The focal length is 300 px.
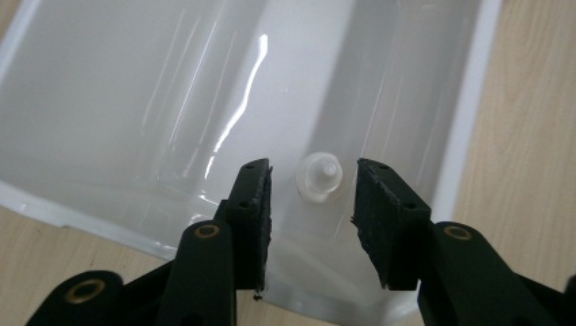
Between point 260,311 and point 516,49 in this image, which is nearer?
point 260,311

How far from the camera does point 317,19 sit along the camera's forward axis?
249mm

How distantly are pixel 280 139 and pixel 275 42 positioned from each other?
83 mm

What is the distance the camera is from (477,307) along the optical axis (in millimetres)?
49

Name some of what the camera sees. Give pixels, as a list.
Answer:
- clear pouch (315, 220)

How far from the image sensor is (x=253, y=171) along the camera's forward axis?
98mm

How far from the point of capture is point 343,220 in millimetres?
225

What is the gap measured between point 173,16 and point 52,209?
0.194 m

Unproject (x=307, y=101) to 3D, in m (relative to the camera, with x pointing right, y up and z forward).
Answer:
(0.016, 0.050, 0.239)

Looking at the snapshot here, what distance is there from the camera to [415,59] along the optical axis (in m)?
0.241

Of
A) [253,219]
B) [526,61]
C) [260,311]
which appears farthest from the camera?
[526,61]

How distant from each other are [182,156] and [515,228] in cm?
26.0

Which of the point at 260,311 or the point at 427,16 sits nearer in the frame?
the point at 260,311

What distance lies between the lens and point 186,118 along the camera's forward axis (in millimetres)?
241

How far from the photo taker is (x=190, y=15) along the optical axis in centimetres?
24.8

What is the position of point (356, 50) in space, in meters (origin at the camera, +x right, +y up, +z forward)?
(0.057, 0.093, 0.244)

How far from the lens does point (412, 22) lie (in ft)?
0.812

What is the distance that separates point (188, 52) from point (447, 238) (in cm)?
24.5
